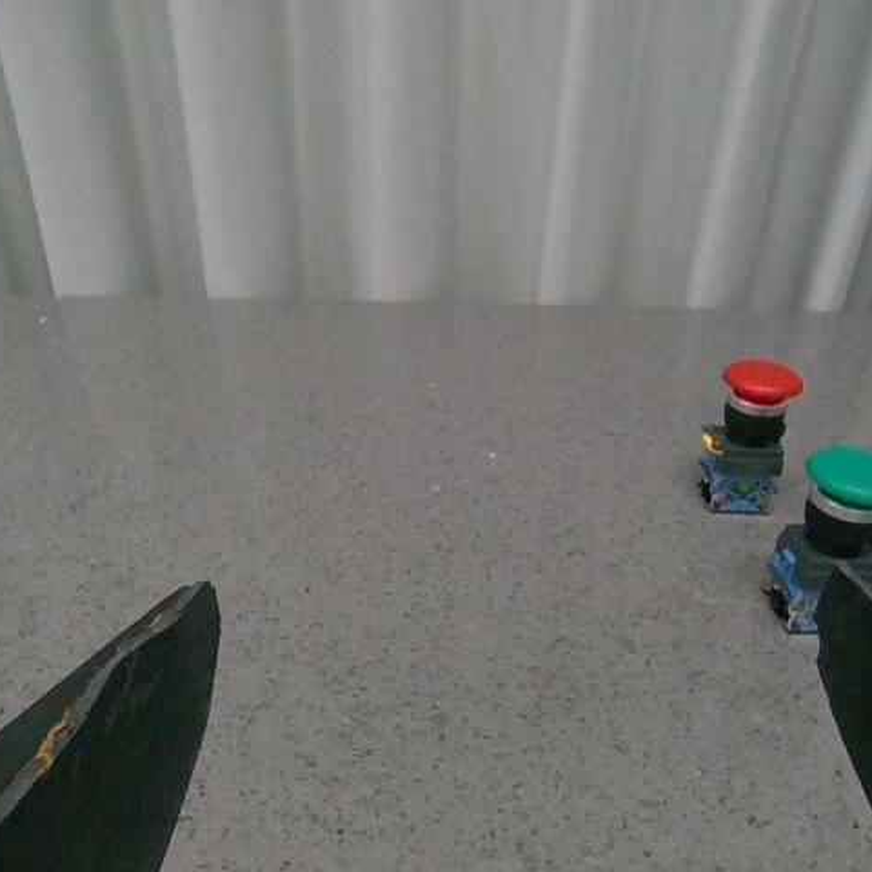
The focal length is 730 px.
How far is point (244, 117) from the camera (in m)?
0.628
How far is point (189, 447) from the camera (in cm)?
44.3
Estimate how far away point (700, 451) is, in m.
0.445
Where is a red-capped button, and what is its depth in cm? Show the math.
Pixel: (763, 382)
Edge pixels: (727, 382), (802, 382)
Size in pixels = 802 − 727 = 75 px
Real size ≈ 3.5 cm
Distance = focal length × real size / size in pixels = 730 × 3.5 / 75 = 34.1 cm
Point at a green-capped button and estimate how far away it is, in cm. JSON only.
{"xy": [849, 473], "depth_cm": 28.2}
